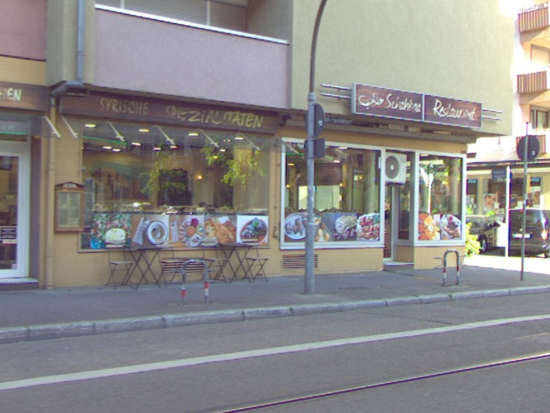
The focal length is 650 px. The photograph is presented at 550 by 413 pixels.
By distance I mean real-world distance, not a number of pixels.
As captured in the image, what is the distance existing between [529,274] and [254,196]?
21.5ft

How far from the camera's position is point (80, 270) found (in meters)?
11.0

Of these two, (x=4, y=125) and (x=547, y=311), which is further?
(x=4, y=125)

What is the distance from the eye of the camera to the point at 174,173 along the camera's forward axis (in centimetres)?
1599

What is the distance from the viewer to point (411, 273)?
14.6 meters

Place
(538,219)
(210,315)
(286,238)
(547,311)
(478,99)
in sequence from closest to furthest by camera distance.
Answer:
(210,315)
(547,311)
(286,238)
(478,99)
(538,219)

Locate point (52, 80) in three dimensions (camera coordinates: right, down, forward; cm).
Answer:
(-368, -202, 1034)

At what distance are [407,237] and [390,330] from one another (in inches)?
338

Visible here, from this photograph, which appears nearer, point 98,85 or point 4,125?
point 98,85

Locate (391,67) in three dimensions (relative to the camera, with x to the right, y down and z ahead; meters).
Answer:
(2.51, -2.97, 14.94)

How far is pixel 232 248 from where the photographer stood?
43.0ft

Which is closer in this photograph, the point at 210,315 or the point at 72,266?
the point at 210,315

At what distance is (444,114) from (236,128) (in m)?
5.46

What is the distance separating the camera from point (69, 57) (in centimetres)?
1003

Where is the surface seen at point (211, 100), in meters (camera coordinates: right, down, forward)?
(-1.24, -1.98, 12.57)

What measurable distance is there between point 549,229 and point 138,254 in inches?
777

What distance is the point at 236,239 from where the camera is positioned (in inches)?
507

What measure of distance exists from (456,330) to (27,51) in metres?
7.69

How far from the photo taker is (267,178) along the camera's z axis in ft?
45.0

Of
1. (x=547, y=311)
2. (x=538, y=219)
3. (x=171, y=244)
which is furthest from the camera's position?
(x=538, y=219)

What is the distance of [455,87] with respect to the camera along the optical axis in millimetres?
16386

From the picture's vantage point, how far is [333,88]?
13860mm

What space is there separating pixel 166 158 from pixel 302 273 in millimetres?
6424
